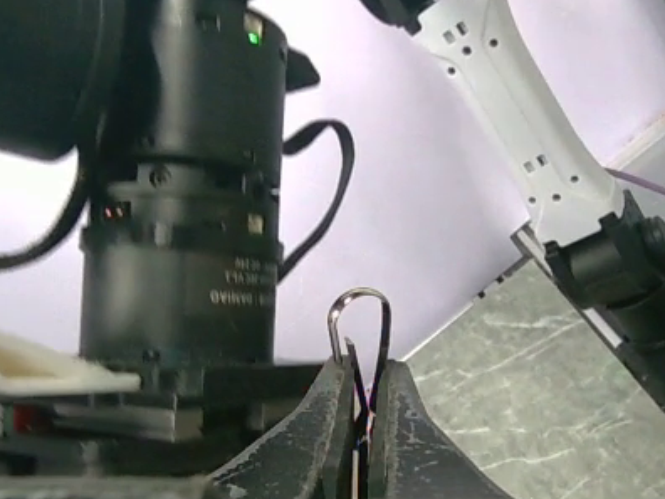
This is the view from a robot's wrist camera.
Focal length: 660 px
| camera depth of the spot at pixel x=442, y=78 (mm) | 737 |
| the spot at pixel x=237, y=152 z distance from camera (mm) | 192 |
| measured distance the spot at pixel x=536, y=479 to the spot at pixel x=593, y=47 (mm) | 488 |
